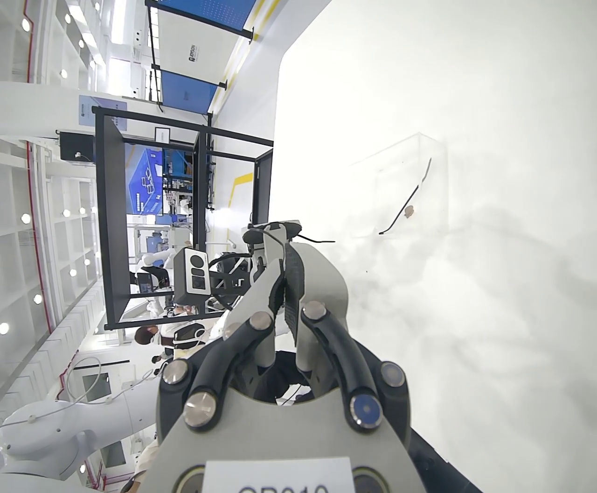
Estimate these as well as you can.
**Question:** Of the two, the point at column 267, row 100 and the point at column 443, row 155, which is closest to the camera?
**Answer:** point at column 443, row 155

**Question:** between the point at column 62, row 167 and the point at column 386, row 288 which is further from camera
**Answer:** point at column 62, row 167

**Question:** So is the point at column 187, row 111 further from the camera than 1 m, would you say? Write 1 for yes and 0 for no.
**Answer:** 1

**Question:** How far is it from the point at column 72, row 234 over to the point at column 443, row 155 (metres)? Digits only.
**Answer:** 4.82

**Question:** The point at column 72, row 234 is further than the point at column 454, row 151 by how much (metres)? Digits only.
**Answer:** 3.18

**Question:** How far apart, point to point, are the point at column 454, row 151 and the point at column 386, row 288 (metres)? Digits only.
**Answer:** 0.17

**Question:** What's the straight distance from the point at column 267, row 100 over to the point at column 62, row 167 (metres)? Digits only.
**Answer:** 3.16

